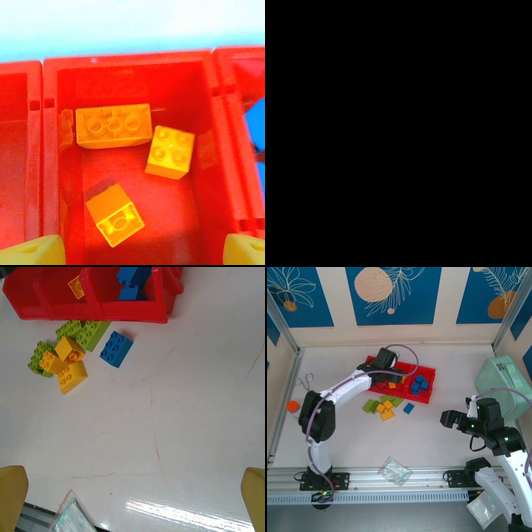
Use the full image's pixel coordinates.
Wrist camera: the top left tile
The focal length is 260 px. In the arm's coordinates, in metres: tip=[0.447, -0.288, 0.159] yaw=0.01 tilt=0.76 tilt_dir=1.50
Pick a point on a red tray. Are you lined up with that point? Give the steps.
Red tray: pixel (49, 159)
Spot straight below the gripper: (132, 241)
Error right in the picture ≈ -0.053 m
Error up in the picture ≈ 0.050 m
Picture right, in the arm's axes = (cos(yaw), sin(yaw)) = (cos(0.01), sin(0.01)) = (1.000, 0.010)
Picture up, in the arm's axes = (-sin(yaw), cos(yaw)) = (-0.010, 1.000)
Move = error right × picture right + error up × picture up = -0.053 × (1.000, 0.010) + 0.050 × (-0.010, 1.000) = (-0.053, 0.049) m
Target = tip + move = (0.447, -0.288) + (-0.053, 0.049) = (0.394, -0.239) m
Length of the move = √((-0.053)² + 0.049²) = 0.072 m
Lined up (within 0.02 m)? 0.072 ≥ 0.02, so no
